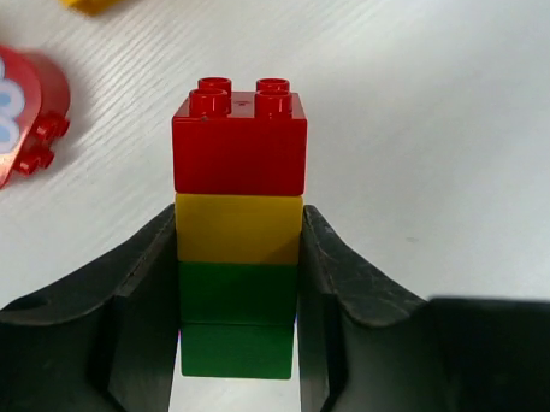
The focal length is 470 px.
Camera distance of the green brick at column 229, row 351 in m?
About 0.131 meters.
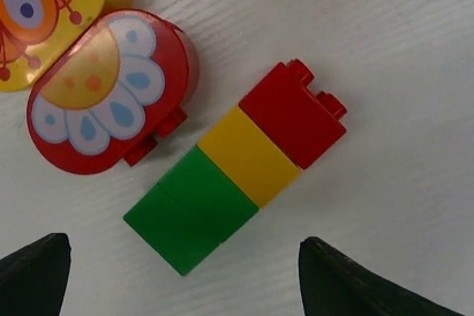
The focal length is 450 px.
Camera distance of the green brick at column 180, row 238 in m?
About 0.158 meters.
